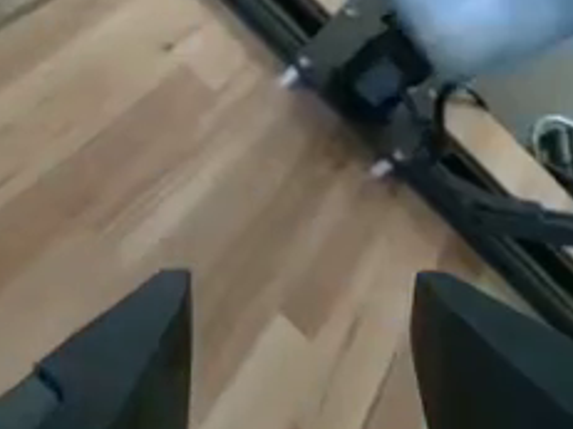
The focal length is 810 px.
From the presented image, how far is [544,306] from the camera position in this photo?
0.712m

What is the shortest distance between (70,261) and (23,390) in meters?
0.405

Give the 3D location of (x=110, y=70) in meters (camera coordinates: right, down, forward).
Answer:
(-0.123, -0.100, 0.550)

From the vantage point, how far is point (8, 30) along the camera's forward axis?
51.4 cm

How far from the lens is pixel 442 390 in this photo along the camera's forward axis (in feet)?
0.311

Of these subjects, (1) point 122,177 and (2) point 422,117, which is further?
(2) point 422,117

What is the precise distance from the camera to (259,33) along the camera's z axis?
0.670 metres

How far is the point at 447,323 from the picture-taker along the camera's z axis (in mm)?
93

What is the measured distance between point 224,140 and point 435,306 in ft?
1.631

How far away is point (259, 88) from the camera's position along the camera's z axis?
63.7cm

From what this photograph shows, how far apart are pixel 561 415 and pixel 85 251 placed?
425 mm

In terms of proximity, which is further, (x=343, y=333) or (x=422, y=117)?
(x=422, y=117)

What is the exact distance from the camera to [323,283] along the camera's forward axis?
1.884ft

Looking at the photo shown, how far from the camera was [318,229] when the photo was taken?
1.962ft

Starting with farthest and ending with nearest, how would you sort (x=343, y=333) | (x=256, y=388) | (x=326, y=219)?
(x=326, y=219) > (x=343, y=333) > (x=256, y=388)

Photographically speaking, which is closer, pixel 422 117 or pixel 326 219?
pixel 326 219

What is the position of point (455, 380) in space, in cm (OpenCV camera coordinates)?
(1.9, 1.8, 9.1)

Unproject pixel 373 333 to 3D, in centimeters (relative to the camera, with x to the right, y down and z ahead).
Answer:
(6.0, 8.4, 58.0)

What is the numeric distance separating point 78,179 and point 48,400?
0.438 metres

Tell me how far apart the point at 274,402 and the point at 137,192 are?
15.7 cm

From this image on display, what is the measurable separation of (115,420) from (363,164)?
0.612 m

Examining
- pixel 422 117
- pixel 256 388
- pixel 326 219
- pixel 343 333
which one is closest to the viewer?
pixel 256 388

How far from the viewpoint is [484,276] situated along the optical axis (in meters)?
0.694
